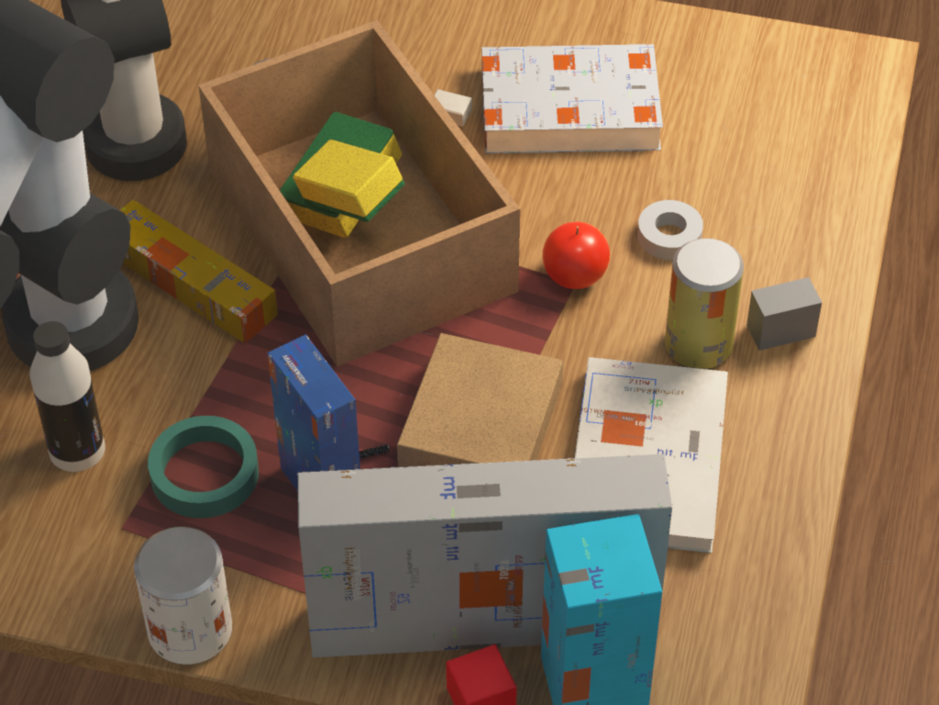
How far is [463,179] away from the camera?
86.64 inches

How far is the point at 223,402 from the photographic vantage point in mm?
2120

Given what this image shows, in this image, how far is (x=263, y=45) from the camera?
95.89 inches

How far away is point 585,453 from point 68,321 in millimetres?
508

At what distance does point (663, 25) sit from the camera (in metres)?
2.46

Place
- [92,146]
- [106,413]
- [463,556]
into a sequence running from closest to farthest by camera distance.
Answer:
[463,556]
[106,413]
[92,146]

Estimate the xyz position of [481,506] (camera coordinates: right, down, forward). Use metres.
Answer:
(0.010, 0.124, 1.801)

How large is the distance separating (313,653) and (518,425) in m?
0.29

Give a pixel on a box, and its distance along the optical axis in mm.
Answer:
[197,274], 2171 mm

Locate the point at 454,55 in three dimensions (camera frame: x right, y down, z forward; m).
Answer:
(-0.016, -0.323, 2.425)

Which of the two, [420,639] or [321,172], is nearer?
[420,639]

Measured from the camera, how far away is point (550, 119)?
231.3 centimetres

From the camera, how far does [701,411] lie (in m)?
2.09

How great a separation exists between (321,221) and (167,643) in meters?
0.49

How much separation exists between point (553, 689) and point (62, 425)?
506 millimetres

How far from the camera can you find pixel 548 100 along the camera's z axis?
2331 mm

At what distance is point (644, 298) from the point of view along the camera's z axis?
2203mm
